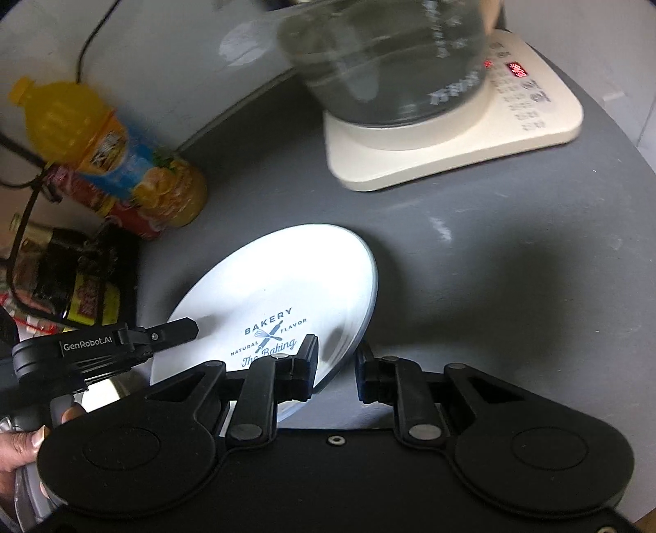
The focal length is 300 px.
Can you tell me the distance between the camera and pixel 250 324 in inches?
7.73

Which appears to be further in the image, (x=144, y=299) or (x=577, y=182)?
(x=144, y=299)

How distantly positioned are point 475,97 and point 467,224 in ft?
0.327

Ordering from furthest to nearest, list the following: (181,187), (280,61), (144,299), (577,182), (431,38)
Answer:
1. (144,299)
2. (181,187)
3. (280,61)
4. (577,182)
5. (431,38)

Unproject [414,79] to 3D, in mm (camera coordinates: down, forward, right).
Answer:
(-117, 157, 49)

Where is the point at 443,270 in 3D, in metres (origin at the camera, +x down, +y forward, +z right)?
(0.002, 0.207, 0.077)

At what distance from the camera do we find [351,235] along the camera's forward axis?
18.0 centimetres

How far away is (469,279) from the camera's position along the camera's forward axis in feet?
0.646

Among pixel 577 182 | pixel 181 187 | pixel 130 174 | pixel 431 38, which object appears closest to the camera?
pixel 431 38

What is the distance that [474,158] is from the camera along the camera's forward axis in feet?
0.677

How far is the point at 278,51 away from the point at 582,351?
0.396 meters

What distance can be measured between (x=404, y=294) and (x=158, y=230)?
0.349m

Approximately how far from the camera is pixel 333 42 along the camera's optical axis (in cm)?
14.1

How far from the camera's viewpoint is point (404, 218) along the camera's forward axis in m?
0.232

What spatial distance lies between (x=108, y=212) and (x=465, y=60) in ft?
1.375

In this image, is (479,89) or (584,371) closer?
(584,371)

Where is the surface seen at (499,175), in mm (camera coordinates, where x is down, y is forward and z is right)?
(-74, 208, 130)

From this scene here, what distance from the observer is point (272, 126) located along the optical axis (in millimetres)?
340

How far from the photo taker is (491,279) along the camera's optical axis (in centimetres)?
19.0

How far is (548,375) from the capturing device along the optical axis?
15.3 centimetres

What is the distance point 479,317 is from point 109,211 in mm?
424

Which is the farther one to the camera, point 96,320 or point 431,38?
point 96,320

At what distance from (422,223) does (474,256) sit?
0.049m
